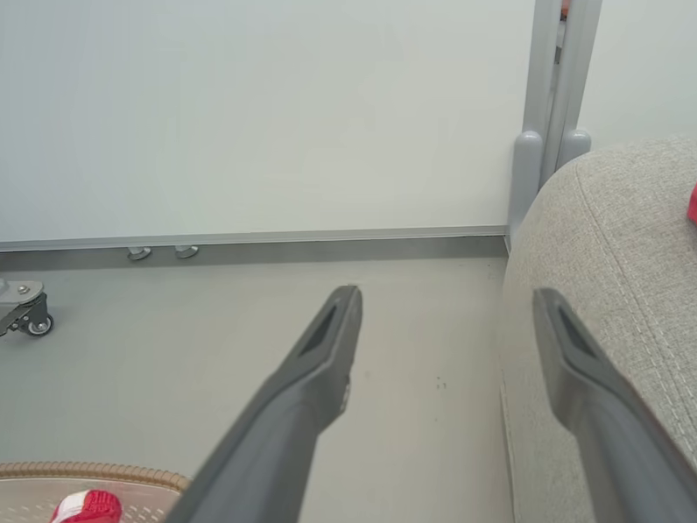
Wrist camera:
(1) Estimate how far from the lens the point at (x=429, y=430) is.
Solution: 48.3cm.
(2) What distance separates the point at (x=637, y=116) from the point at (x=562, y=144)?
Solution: Approximately 10.1cm.
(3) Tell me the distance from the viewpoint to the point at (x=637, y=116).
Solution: About 50.2cm from the camera.
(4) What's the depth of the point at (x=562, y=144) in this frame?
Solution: It's 54.0cm away.
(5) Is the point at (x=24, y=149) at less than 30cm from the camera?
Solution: No
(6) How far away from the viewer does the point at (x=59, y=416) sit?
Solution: About 59.2cm from the camera.
